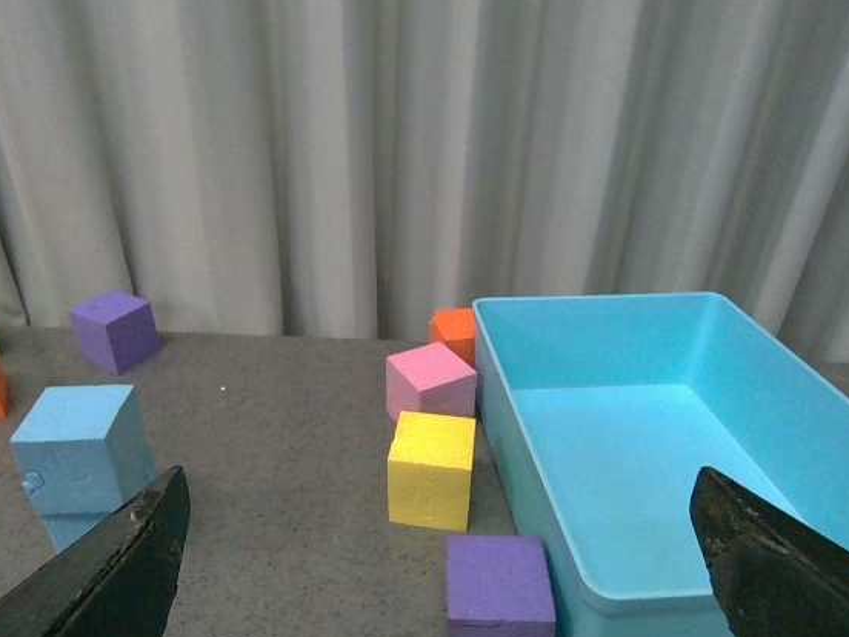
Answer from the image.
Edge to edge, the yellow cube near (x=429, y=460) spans 2.3 in.
